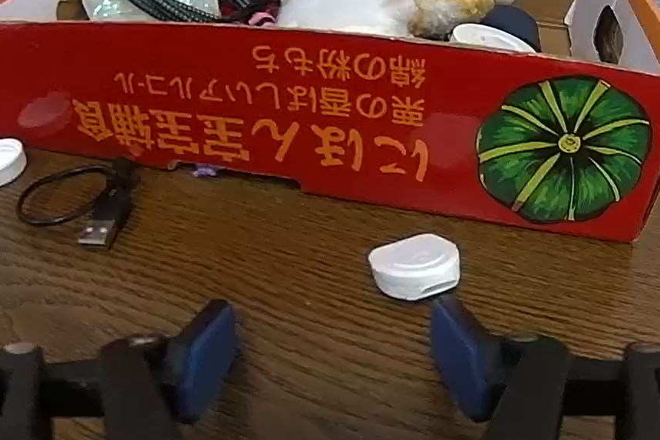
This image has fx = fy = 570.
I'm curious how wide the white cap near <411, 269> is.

27 millimeters.

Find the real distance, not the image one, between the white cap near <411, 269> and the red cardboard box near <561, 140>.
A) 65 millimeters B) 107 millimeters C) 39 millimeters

A

